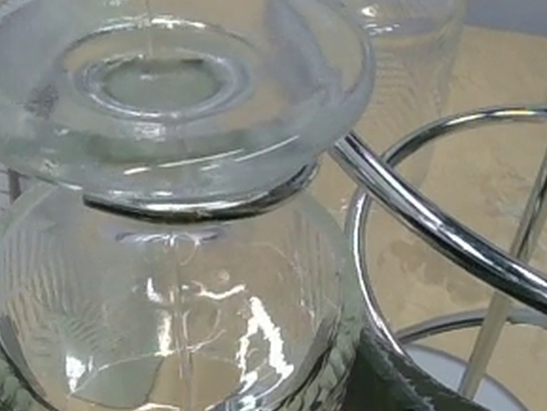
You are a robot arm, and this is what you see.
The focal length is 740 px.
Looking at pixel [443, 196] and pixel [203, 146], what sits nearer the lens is pixel [203, 146].
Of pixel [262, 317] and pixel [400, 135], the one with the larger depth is pixel [400, 135].
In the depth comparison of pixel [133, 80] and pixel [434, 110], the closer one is pixel [133, 80].
